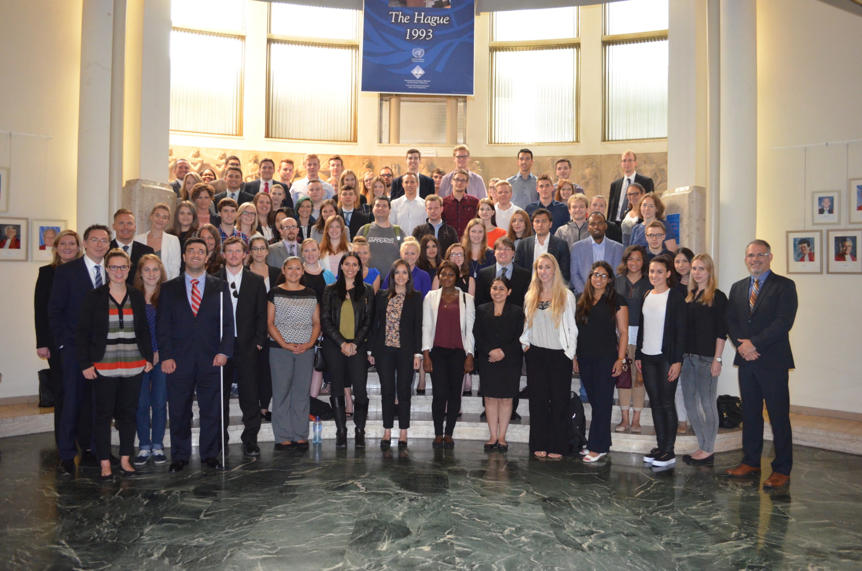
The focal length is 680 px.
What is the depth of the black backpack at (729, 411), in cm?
678.5
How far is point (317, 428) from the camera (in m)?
6.383
